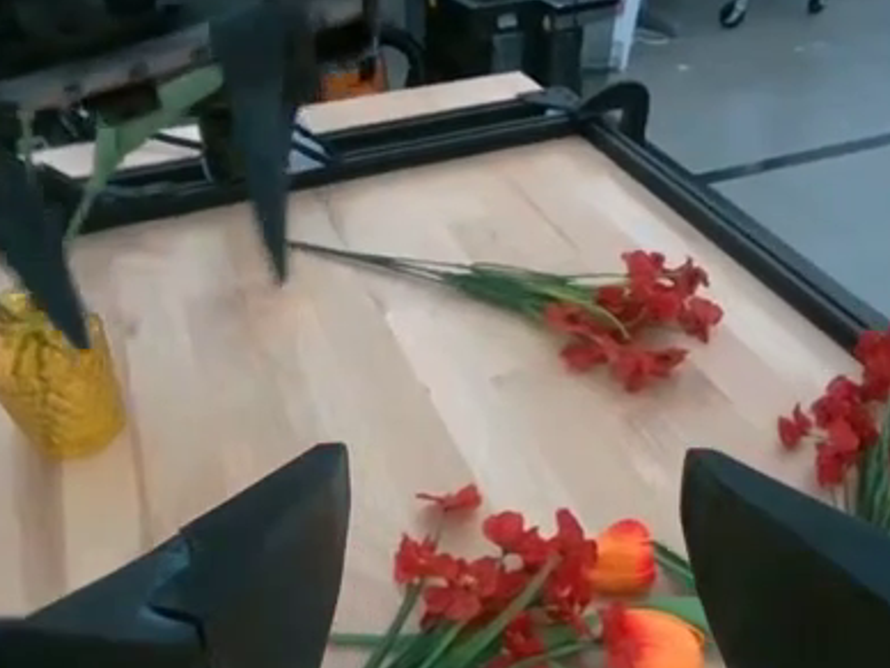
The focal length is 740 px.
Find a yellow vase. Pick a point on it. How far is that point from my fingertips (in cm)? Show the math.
Where the fingertips would meet: at (524, 469), depth ≈ 10.9 cm
Yellow vase: at (51, 384), depth ≈ 42.7 cm
Ahead = object depth - fingertip depth = 42.7 - 10.9 = 31.8 cm
Right of the fingertips ≈ -24.2 cm
Down from the fingertips ≈ 0.6 cm
Straight-line distance = sqrt(ahead^2 + right^2 + down^2) = sqrt(31.8^2 + (-24.2)^2 + 0.6^2) = 40.0 cm
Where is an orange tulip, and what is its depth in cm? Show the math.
Position in the image: (622, 572)
Edge pixels: (621, 522), (621, 593)
Apparent size = 593 - 522 = 71 px
Real size ≈ 3.6 cm
Distance = focal length * real size / apparent size = 740 * 3.6 / 71 = 37.5 cm
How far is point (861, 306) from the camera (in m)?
0.553
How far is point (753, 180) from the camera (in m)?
2.413
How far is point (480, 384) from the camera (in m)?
0.516
